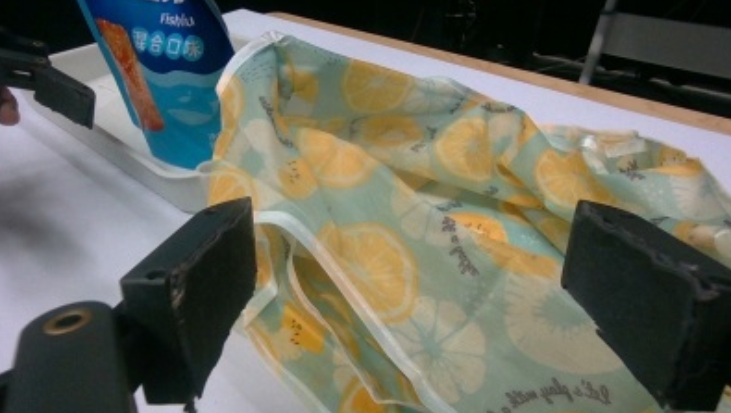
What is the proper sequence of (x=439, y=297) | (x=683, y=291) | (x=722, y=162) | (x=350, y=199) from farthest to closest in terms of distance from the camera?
(x=722, y=162), (x=350, y=199), (x=439, y=297), (x=683, y=291)

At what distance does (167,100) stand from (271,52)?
0.12 meters

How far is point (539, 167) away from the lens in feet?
0.82

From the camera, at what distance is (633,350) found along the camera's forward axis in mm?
75

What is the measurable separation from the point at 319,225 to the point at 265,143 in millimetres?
45

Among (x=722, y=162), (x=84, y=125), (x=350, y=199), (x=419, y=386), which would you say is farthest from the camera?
(x=722, y=162)

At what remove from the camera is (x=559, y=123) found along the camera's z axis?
37.2cm

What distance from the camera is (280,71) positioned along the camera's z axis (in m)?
0.22

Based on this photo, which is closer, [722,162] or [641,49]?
[722,162]

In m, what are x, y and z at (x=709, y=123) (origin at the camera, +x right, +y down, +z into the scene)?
(0.352, -0.085, 0.404)

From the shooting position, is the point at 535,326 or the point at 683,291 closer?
the point at 683,291

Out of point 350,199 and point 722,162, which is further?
point 722,162

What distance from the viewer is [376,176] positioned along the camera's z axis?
0.609 ft

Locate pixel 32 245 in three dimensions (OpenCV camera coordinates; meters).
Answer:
(-0.221, 0.026, 0.267)

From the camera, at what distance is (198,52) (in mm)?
253

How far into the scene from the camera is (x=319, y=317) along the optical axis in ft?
0.56

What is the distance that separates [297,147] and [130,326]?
14.1 cm

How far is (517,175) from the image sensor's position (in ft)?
0.86

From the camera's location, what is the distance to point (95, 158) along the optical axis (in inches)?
13.61

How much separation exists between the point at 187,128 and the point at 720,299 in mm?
304

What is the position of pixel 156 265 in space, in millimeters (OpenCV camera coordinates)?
(-34, 10, 65)

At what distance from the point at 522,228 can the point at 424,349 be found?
13.8 cm
